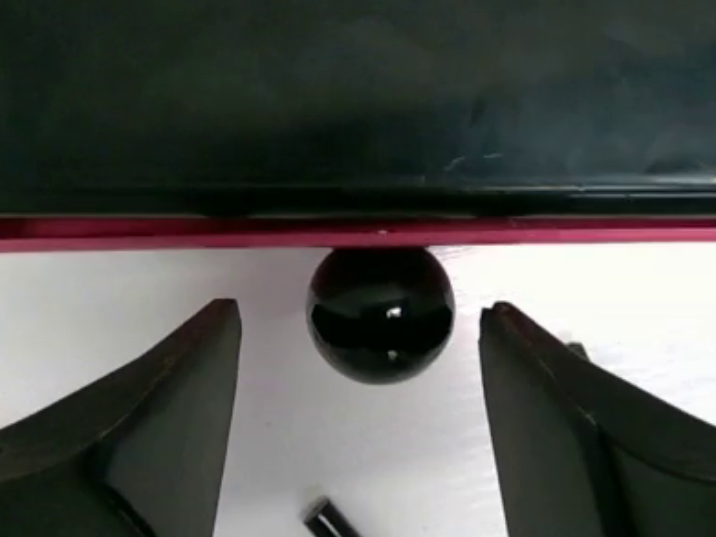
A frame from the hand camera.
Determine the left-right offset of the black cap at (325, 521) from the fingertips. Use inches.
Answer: 0.6 in to the left, approximately.
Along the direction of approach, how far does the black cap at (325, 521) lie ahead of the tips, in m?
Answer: 0.013 m or so.
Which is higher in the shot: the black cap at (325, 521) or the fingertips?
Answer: The fingertips are higher in the shot.
